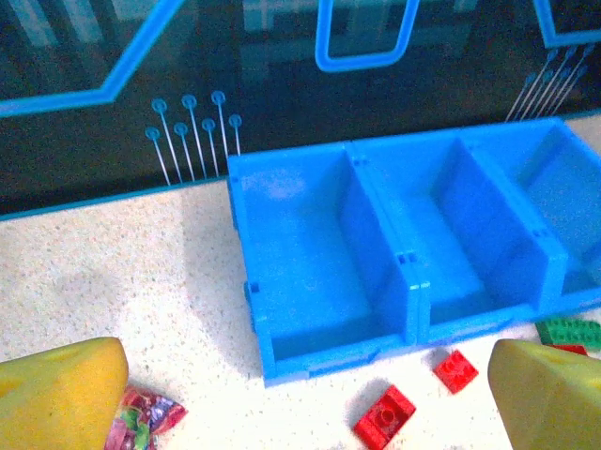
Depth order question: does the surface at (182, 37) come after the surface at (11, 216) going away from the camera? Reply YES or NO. NO.
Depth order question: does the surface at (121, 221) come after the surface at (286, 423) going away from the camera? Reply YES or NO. YES.
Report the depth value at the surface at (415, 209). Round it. 0.53 meters.
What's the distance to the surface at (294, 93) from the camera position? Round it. 0.50 meters.
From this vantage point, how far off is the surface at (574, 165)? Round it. 0.48 meters.
